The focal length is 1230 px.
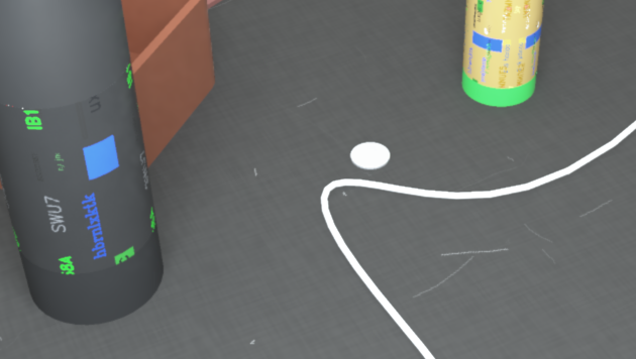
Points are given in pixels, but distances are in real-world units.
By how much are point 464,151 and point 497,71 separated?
60 millimetres

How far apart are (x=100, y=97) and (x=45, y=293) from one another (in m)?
0.137

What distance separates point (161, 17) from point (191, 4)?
5.8 centimetres

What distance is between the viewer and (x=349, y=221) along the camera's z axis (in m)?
0.735

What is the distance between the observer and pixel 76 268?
2.133 feet

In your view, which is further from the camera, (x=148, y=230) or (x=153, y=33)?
(x=153, y=33)

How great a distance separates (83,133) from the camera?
59.6 centimetres

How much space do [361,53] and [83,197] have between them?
0.304 m

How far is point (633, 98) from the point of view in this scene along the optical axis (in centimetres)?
81.8

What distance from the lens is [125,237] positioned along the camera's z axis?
65.1 centimetres

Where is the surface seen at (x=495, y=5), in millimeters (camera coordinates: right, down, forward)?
(111, -109, 766)

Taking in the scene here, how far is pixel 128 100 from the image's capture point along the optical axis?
61.3 centimetres

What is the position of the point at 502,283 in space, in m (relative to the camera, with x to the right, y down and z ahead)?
(0.104, 0.059, 0.692)

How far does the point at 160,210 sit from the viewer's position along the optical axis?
2.455 ft

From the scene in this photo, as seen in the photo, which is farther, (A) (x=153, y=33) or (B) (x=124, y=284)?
(A) (x=153, y=33)

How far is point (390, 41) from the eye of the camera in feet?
2.875
